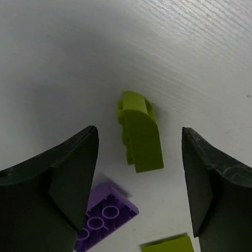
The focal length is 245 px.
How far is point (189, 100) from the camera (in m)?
0.18
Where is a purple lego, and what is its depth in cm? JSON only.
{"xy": [106, 218], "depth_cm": 19.0}
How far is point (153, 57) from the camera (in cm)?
16.7
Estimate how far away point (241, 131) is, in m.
0.20
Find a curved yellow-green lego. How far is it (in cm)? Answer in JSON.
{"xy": [140, 134], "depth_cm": 15.2}
